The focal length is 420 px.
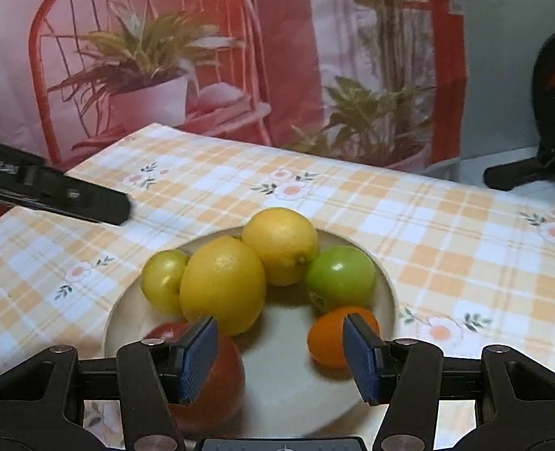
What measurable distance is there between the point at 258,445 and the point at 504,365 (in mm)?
55

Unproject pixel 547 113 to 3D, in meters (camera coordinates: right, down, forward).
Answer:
(0.873, -0.363, 1.123)

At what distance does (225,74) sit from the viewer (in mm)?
723

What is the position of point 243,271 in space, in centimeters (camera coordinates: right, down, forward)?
(-2.1, 2.8, 25.6)

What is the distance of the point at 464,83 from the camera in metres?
0.898

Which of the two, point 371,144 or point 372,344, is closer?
point 372,344

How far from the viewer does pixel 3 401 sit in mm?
60

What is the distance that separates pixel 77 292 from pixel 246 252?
185mm

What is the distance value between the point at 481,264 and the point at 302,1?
0.606 metres

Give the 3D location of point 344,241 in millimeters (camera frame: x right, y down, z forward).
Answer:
(50, 12, 308)

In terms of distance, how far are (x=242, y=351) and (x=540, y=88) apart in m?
1.341

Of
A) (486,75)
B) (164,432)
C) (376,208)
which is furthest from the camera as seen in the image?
(486,75)

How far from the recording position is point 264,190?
0.445m

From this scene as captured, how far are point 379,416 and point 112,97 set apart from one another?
2.147 ft

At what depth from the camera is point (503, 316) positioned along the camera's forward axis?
0.841 feet

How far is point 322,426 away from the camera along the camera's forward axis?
191 mm

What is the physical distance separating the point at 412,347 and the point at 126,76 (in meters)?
0.692

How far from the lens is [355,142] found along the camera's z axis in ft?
2.920

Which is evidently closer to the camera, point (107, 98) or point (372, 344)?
point (372, 344)

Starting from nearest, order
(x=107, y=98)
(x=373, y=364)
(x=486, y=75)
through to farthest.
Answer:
(x=373, y=364) → (x=107, y=98) → (x=486, y=75)

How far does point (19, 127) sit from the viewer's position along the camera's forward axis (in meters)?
0.624

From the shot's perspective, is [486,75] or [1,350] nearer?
[1,350]

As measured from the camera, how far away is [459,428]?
198mm
